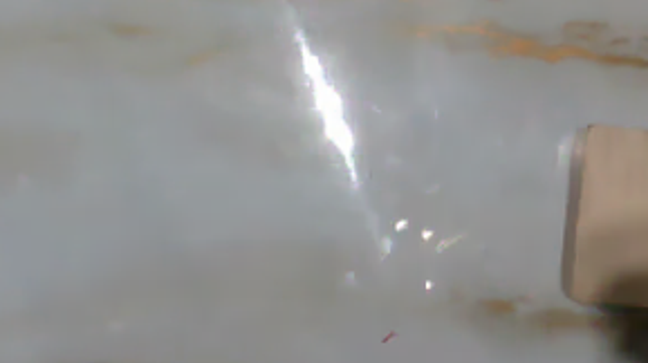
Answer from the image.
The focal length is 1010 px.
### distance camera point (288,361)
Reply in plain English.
The distance from the camera to point (288,361) comes out to 32.0 centimetres.

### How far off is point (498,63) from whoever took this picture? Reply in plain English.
The distance between the lens and point (498,63) is 31.5 centimetres.

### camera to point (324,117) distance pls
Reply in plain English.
Seen from the camera, point (324,117) lies at a depth of 32.1 centimetres.

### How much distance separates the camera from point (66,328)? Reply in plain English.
The distance from the camera to point (66,328) comes out to 32.8 centimetres.

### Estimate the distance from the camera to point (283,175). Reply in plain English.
From the lens, point (283,175) is about 32.2 centimetres away.

